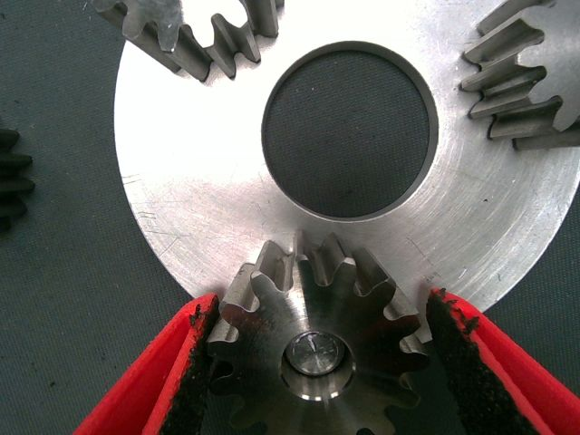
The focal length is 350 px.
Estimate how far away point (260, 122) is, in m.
0.100
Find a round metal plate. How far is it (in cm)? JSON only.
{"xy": [486, 206], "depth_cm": 10.2}
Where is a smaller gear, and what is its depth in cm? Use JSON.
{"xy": [13, 185], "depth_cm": 10.2}
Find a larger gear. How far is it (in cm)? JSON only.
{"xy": [317, 340], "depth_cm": 8.1}
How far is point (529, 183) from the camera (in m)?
0.100
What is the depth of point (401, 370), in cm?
7.8
